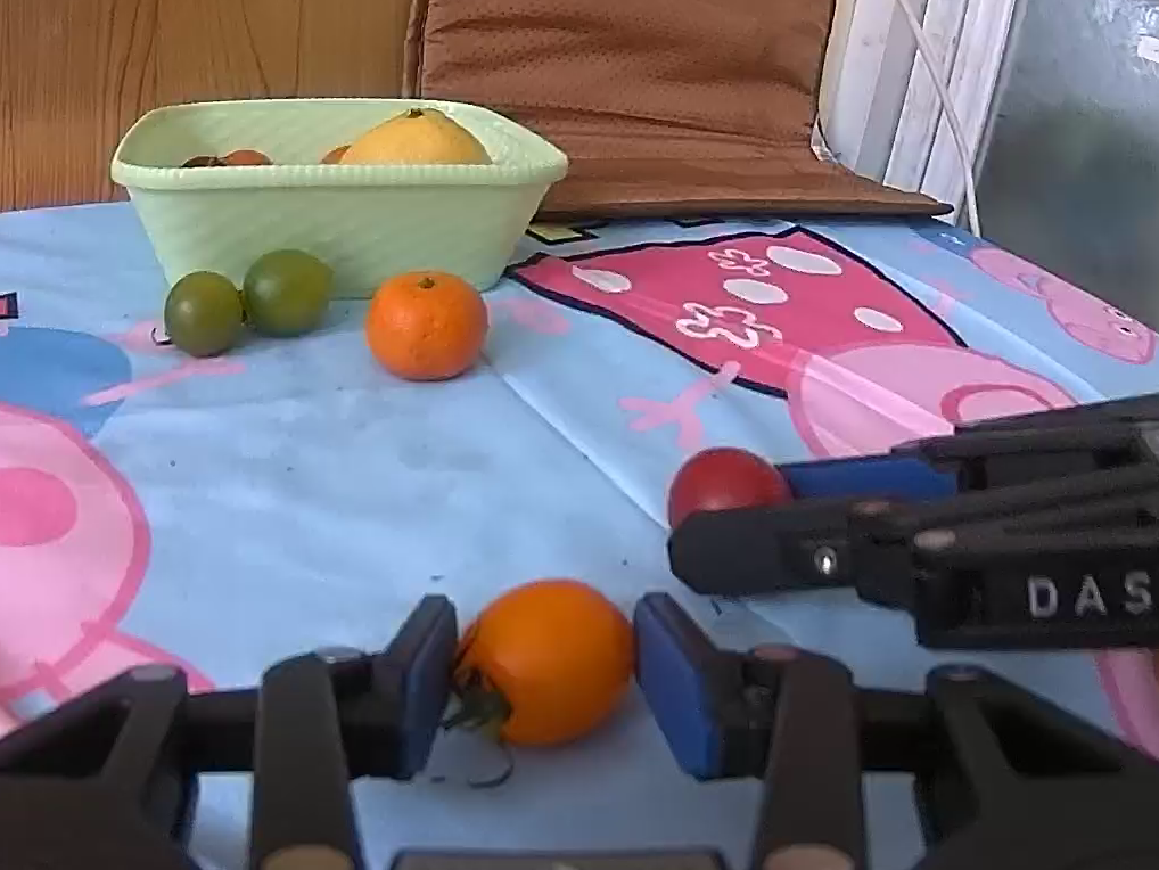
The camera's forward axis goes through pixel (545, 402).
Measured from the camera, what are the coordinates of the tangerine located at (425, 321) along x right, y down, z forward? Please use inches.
(-1.6, -1.2, 10.0)
